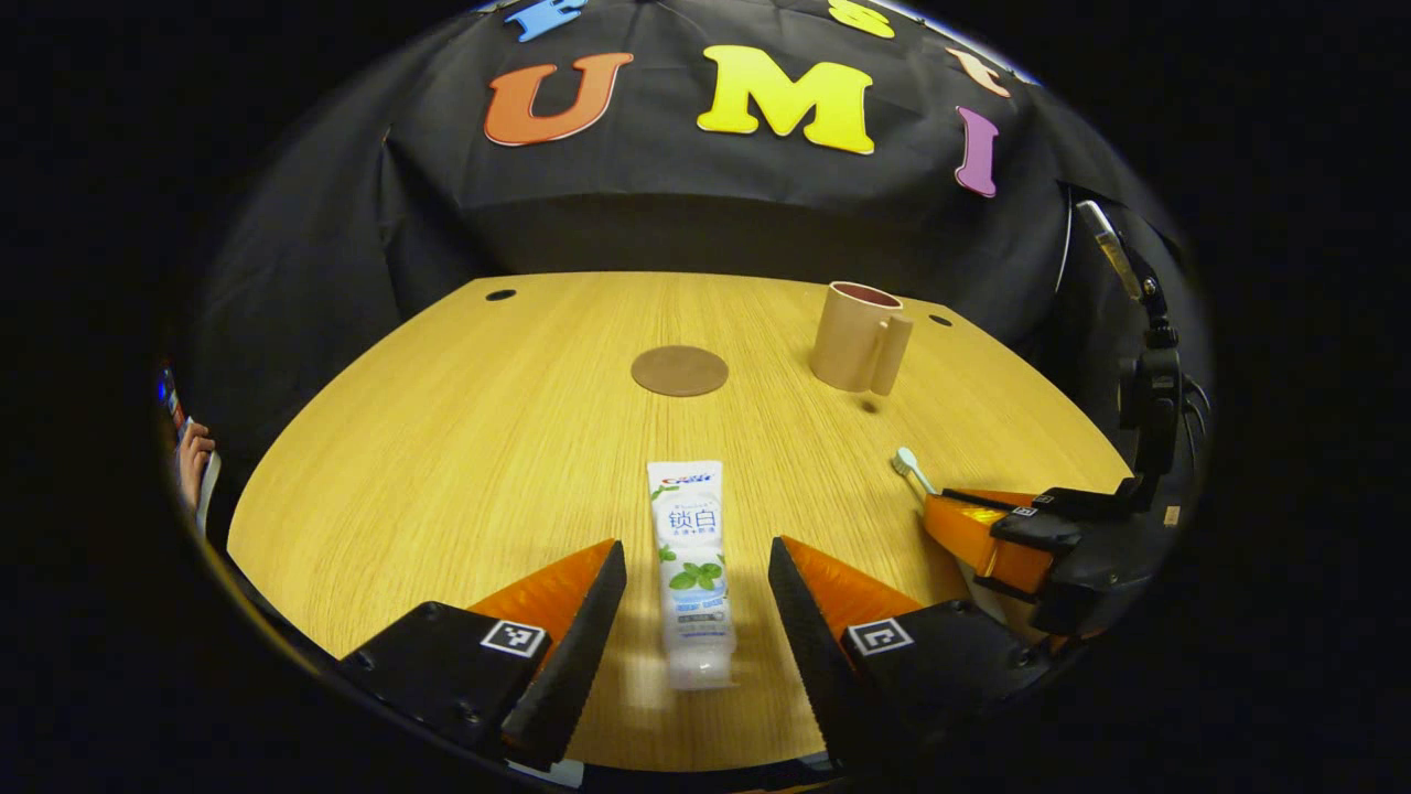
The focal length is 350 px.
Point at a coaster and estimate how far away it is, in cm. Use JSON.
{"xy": [679, 372], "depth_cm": 31.7}
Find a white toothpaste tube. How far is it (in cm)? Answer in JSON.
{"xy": [693, 573], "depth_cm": 14.7}
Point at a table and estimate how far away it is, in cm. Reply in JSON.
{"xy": [442, 462], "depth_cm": 19.7}
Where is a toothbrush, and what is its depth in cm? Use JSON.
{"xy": [909, 465], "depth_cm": 21.7}
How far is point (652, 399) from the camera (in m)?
0.279
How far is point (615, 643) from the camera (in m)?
0.125
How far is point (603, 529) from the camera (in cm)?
17.6
